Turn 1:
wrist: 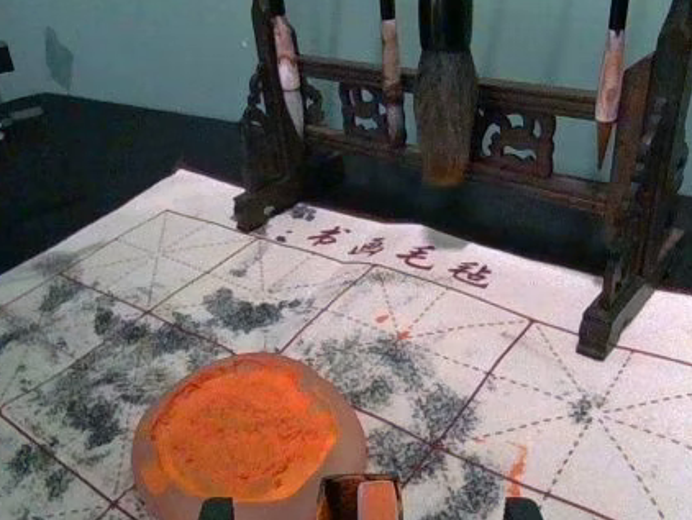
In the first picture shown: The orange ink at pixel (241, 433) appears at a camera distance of 26.9 cm.
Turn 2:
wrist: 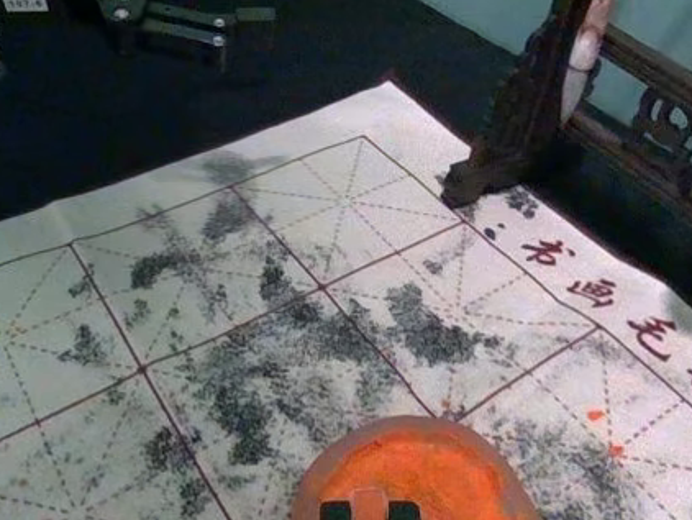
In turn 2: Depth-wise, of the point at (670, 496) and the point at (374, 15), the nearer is the point at (670, 496).
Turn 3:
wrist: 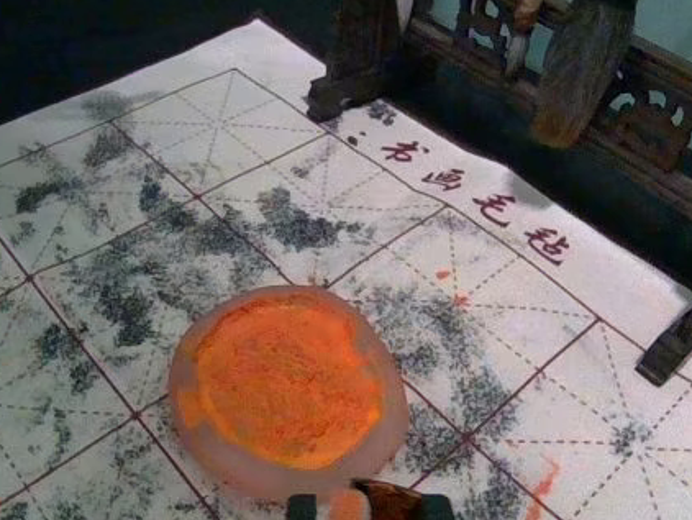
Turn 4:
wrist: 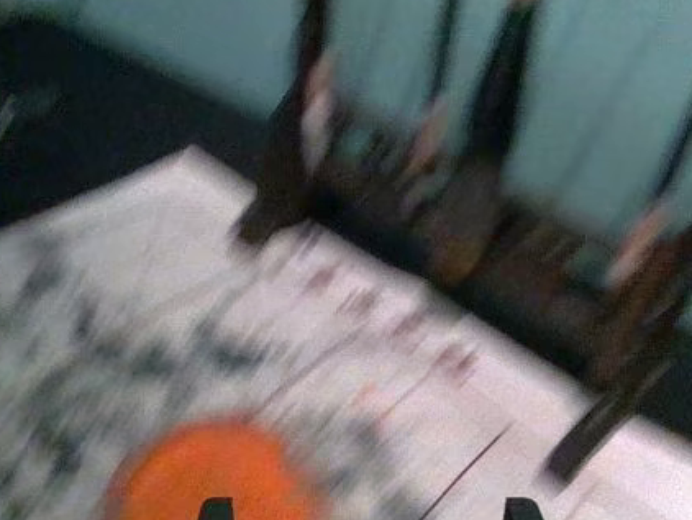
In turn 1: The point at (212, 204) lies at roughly 49.4 cm from the camera.
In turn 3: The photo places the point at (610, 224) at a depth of 35.3 cm.
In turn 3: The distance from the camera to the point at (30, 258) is 32.4 cm.
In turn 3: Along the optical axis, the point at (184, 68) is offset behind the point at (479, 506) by 21.3 cm.
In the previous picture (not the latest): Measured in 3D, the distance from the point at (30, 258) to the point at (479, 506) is 24.6 cm.
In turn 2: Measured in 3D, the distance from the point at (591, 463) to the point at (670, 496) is 3.2 cm.
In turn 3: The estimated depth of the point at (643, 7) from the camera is 39.8 cm.
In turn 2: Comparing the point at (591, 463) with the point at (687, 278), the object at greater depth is the point at (687, 278).
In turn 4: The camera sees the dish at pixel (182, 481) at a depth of 27.8 cm.
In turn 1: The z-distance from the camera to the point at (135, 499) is 26.5 cm.
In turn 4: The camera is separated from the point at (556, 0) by 40.2 cm.
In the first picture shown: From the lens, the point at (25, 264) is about 45.2 cm away.
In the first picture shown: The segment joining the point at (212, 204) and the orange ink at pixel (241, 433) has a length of 25.9 cm.
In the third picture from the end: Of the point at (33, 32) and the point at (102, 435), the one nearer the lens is the point at (102, 435).
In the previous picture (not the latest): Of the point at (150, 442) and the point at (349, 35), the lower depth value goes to the point at (150, 442).
